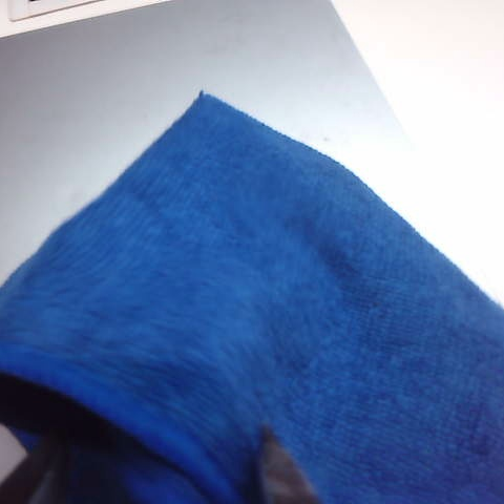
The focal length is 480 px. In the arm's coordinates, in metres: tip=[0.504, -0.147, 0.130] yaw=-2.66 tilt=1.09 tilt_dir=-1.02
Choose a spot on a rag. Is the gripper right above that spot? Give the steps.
Rag: pixel (285, 316)
Spot straight below the gripper: (173, 456)
Gap right in the image ≈ 0.028 m
Gap up in the image ≈ 0.047 m
Image right, in the arm's axes = (cos(yaw), sin(yaw)) = (cos(-2.66), sin(-2.66)) = (-0.886, -0.463)
Image up, in the arm's axes = (-sin(yaw), cos(yaw)) = (0.463, -0.886)
Move = gap right × image right + gap up × image up = 0.028 × (-0.886, -0.463) + 0.047 × (0.463, -0.886) = (-0.003, -0.055) m
Goal = tip + move = (0.504, -0.147) + (-0.003, -0.055) = (0.501, -0.202) m
Distance to move = √((-0.003)² + (-0.055)²) = 0.055 m
Lined up (within 0.02 m)? 0.055 ≥ 0.02, so no
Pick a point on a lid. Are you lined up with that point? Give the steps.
Lid: pixel (23, 158)
Spot straight below the gripper: (173, 456)
Gap right in the image ≈ -0.087 m
Gap up in the image ≈ 0.137 m
Image right, in the arm's axes = (cos(yaw), sin(yaw)) = (cos(-2.66), sin(-2.66)) = (-0.886, -0.463)
Image up, in the arm's axes = (-sin(yaw), cos(yaw)) = (0.463, -0.886)
Move = gap right × image right + gap up × image up = -0.087 × (-0.886, -0.463) + 0.137 × (0.463, -0.886) = (0.141, -0.081) m
Goal = tip + move = (0.504, -0.147) + (0.141, -0.081) = (0.645, -0.228) m
Distance to move = √(0.141² + (-0.081)²) = 0.163 m
Lined up (within 0.02 m)? 0.163 ≥ 0.02, so no
